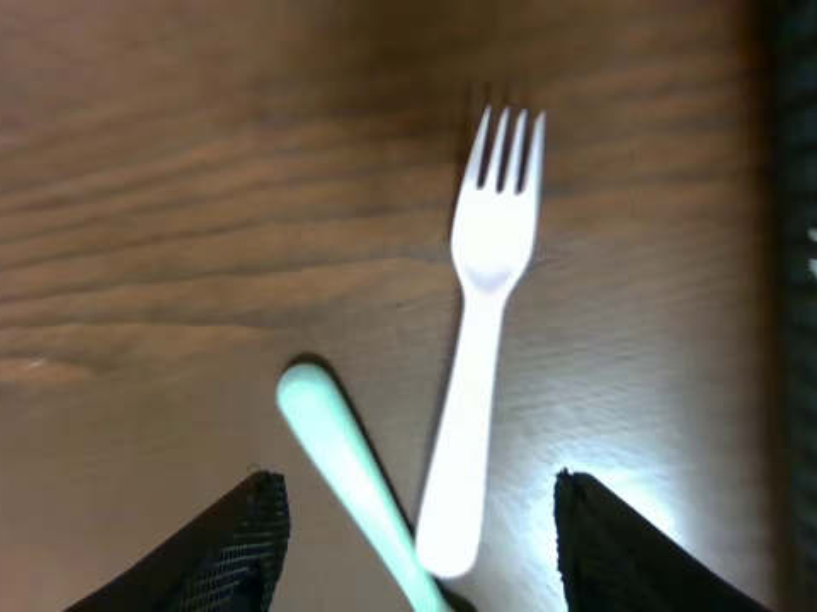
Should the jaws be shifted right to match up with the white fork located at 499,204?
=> Yes.
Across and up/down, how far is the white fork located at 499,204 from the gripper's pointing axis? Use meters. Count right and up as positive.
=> (0.028, 0.024)
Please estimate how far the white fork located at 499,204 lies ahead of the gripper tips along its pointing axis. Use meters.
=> 0.101
